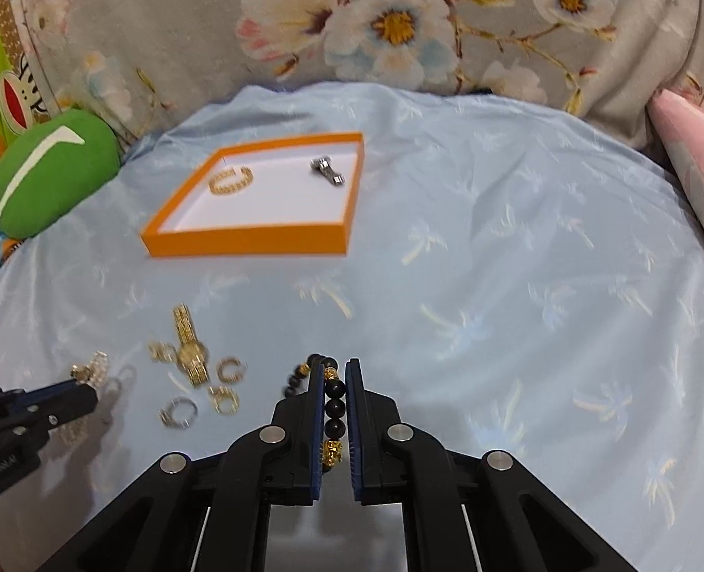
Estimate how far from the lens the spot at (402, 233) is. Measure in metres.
0.274m.
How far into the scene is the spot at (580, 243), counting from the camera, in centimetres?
25.2cm.
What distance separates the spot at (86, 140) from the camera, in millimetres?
453mm.
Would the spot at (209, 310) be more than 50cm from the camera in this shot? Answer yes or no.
No.
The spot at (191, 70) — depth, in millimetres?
442mm.
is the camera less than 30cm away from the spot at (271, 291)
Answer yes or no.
Yes.
